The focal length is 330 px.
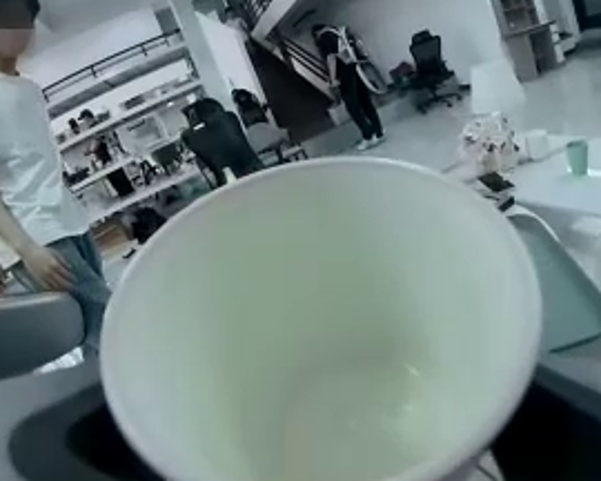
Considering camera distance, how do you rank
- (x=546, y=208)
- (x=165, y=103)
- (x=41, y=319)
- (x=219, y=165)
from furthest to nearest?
1. (x=165, y=103)
2. (x=219, y=165)
3. (x=546, y=208)
4. (x=41, y=319)

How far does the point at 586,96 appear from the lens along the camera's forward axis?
2.35 m

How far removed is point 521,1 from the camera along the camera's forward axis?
342.5 cm

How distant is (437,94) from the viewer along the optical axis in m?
4.50

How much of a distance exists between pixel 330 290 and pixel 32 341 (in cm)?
10.1

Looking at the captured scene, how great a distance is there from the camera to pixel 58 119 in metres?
3.26

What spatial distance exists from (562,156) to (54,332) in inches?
51.88

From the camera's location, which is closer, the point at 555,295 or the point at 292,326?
the point at 292,326

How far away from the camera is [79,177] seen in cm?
332.7

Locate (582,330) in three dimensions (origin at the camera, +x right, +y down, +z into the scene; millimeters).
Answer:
(251, 91, 248)

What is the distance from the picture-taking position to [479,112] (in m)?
1.07

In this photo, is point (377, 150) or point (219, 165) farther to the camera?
point (377, 150)

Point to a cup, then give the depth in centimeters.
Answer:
(330, 344), 11.4 centimeters

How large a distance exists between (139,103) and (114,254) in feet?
5.26

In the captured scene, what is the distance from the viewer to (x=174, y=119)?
3264 millimetres

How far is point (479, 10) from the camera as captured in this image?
11.556ft

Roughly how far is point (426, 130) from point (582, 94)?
172.3 cm

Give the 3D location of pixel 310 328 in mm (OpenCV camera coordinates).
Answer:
(3, 29, 113)
